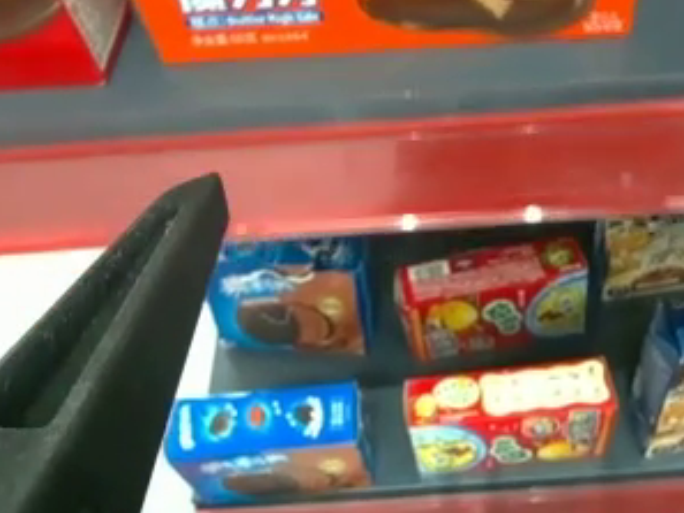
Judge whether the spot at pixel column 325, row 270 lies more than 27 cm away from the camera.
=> yes
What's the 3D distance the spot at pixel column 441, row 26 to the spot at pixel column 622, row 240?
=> 37.7 cm
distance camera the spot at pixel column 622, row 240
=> 58.4 cm
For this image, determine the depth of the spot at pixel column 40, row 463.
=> 8.1 cm
